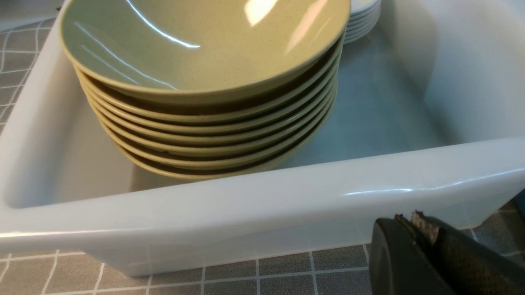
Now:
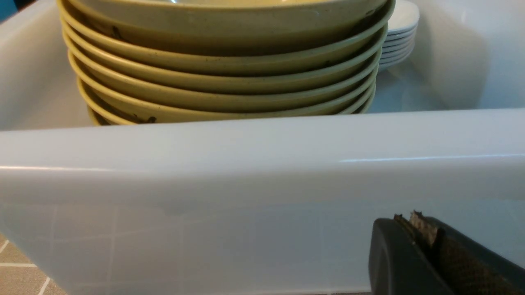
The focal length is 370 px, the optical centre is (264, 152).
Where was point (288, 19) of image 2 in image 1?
[259, 88]
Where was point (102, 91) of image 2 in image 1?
[126, 135]
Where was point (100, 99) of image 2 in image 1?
[122, 136]
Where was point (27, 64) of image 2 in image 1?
[57, 110]
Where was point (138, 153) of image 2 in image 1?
[172, 211]
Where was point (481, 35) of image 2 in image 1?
[432, 15]
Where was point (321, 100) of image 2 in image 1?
[290, 125]
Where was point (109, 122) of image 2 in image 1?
[131, 151]
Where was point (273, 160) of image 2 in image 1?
[256, 209]
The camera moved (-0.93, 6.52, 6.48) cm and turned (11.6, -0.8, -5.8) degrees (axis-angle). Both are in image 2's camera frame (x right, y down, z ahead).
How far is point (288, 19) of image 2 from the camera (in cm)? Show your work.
In image 1: (259, 88)
Lens distortion: small
Corrected for the turn = (259, 88) rotated by (-11.6, 0.8, 5.8) degrees = (267, 164)
Disparity in y = 164 - 19 = 145 px
Pixels from centre = 164 - 152 = 12 px
Depth = (focal length * move down - pixels from centre * move ahead) / disparity = (370 * 6.52 - 12 * 6.48) / 145 = (2412.4 - 77.76) / 145 = 2334.64 / 145 = 16.1 cm
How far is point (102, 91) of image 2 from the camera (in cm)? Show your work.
In image 1: (126, 135)
Lens distortion: small
Corrected for the turn = (126, 135) rotated by (-11.6, 0.8, 5.8) degrees = (129, 196)
Disparity in y = 196 - 91 = 105 px
Pixels from centre = 196 - 152 = 44 px
Depth = (focal length * move down - pixels from centre * move ahead) / disparity = (370 * 6.52 - 44 * 6.48) / 105 = (2412.4 - 285.12) / 105 = 2127.28 / 105 = 20.3 cm
